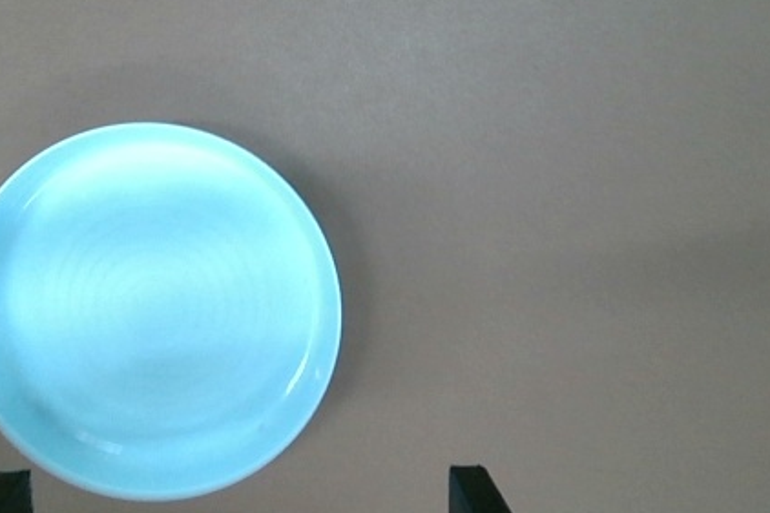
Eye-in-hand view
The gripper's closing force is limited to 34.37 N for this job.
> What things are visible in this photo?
A light blue plate on a plain grey-brown surface, with two dark gripper tips at the bottom edge.
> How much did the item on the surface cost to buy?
The photo can't show what it cost, so I can't tell.
> Align with the pale blue plate seen at (150, 335): left or right?
left
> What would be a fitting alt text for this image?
A round light blue plate rests on a bare grey-brown surface, seen from above by a gripper camera.
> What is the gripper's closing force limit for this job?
34.37 N
